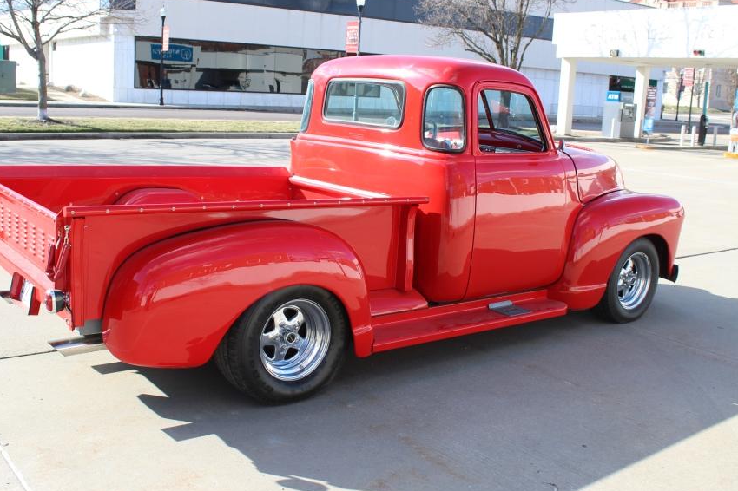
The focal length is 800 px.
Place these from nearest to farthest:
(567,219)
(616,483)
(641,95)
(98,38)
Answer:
(616,483) < (567,219) < (641,95) < (98,38)

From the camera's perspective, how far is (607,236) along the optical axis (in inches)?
230

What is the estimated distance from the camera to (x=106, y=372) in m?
4.63

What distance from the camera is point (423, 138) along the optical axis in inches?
204

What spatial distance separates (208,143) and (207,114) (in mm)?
12935

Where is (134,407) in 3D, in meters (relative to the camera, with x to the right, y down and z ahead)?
(-1.25, 0.86, 4.21)

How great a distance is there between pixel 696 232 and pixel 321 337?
7628mm

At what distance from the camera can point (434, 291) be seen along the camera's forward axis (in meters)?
5.08

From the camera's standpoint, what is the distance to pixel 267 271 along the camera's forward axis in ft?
13.1

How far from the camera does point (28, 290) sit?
4.19 metres

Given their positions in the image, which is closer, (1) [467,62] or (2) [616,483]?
(2) [616,483]

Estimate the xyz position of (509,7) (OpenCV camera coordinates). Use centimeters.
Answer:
(693, -1179, 3943)

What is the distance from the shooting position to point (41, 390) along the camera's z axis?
4.33 m

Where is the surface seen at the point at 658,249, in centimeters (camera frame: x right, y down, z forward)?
(235, 3, 656)

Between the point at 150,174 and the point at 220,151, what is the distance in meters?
11.8

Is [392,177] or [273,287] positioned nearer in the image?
[273,287]

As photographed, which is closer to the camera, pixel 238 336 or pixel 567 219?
pixel 238 336

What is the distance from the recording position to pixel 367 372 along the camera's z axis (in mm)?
4957

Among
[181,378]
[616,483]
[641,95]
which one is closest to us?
[616,483]

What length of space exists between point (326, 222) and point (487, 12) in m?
28.6

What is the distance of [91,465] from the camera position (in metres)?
3.56

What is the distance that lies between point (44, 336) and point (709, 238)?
814 cm

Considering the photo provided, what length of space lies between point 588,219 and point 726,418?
173 cm
